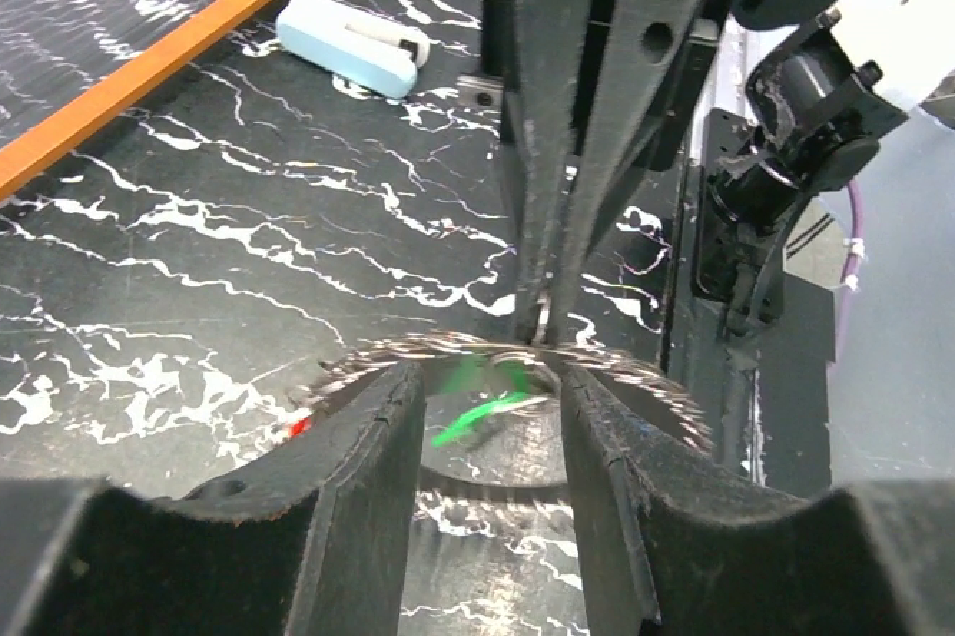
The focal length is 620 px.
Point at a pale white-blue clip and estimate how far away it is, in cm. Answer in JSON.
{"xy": [365, 47], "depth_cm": 44.3}
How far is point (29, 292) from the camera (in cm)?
32.6
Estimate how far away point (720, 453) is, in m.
0.387
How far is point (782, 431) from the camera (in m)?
0.401
